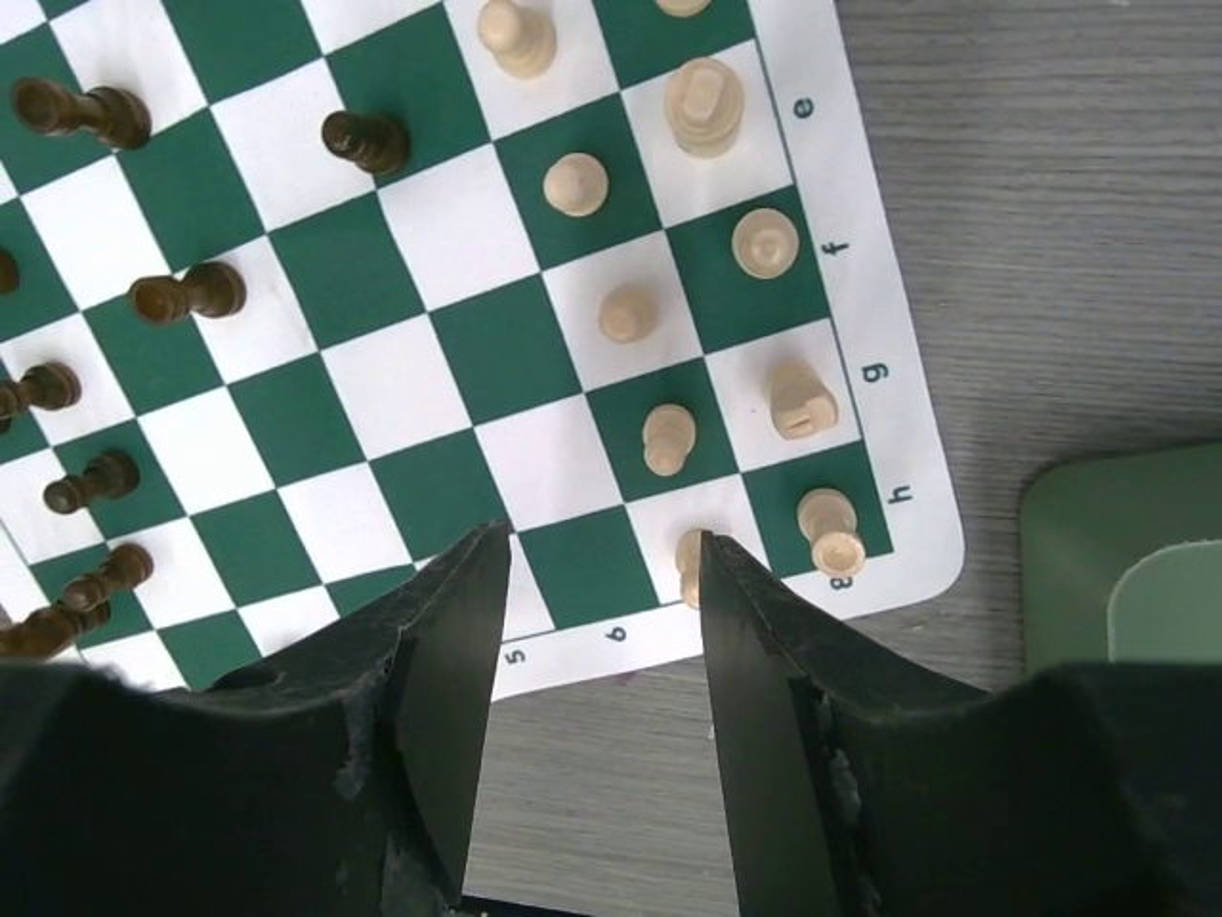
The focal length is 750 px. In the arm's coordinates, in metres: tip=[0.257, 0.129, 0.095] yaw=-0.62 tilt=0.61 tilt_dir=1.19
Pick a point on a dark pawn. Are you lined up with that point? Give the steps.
Dark pawn: at (371, 142)
Going straight down, the gripper lands at: (637, 467)
Error right in the image ≈ -0.069 m
Error up in the image ≈ 0.083 m
Image right, in the arm's axes = (cos(yaw), sin(yaw)) = (cos(-0.62), sin(-0.62)) = (0.814, -0.581)
Image up, in the arm's axes = (-sin(yaw), cos(yaw)) = (0.581, 0.814)
Move = error right × image right + error up × image up = -0.069 × (0.814, -0.581) + 0.083 × (0.581, 0.814) = (-0.008, 0.108) m
Goal = tip + move = (0.257, 0.129) + (-0.008, 0.108) = (0.249, 0.237) m
Distance to move = √((-0.008)² + 0.108²) = 0.108 m
Lined up (within 0.02 m)? 0.108 ≥ 0.02, so no
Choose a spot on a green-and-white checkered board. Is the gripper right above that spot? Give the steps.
Green-and-white checkered board: at (413, 383)
Going straight down, the gripper lands at: (637, 467)
Error right in the image ≈ -0.072 m
Error up in the image ≈ 0.017 m
Image right, in the arm's axes = (cos(yaw), sin(yaw)) = (cos(-0.62), sin(-0.62)) = (0.814, -0.581)
Image up, in the arm's axes = (-sin(yaw), cos(yaw)) = (0.581, 0.814)
Move = error right × image right + error up × image up = -0.072 × (0.814, -0.581) + 0.017 × (0.581, 0.814) = (-0.049, 0.056) m
Goal = tip + move = (0.257, 0.129) + (-0.049, 0.056) = (0.208, 0.185) m
Distance to move = √((-0.049)² + 0.056²) = 0.074 m
Lined up (within 0.02 m)? 0.074 ≥ 0.02, so no
